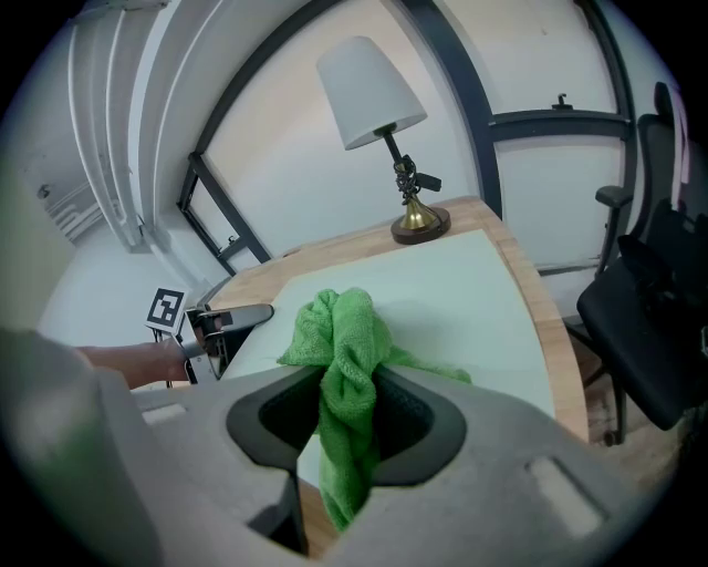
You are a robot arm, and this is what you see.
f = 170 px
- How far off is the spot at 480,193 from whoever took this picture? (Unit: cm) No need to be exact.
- 58cm.
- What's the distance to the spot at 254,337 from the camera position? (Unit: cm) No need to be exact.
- 22cm.
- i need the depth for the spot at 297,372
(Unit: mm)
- 81mm.
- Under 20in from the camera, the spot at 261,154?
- Nope.
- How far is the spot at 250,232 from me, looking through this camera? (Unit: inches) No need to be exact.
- 51in.
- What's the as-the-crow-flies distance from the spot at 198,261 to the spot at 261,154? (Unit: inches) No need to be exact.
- 61in.
